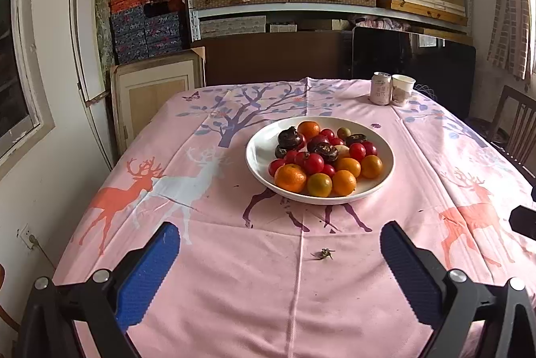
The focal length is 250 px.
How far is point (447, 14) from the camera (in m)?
1.17
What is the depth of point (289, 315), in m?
0.21
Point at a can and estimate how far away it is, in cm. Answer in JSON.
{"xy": [381, 81], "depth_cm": 65.3}
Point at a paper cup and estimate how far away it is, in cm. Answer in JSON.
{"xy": [401, 84], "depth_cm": 64.1}
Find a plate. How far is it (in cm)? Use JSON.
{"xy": [259, 153], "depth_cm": 44.7}
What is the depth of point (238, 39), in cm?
131.0
